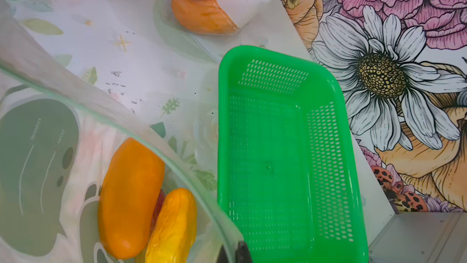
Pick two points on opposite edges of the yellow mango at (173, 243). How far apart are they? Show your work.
True size ≈ 4.7 cm
Edges: (151, 235), (190, 249)
Size in the image = √((190 - 151)² + (249 - 235)²) = 41 px
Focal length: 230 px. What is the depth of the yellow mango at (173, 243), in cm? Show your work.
Distance = focal length × true size / size in the image = 230 × 4.7 / 41 = 26.4 cm
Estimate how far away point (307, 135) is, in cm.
50.7
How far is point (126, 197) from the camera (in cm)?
28.2
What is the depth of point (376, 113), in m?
0.524
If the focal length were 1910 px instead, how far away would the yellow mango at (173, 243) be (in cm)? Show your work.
Distance = focal length × true size / size in the image = 1910 × 4.7 / 41 = 219.0 cm
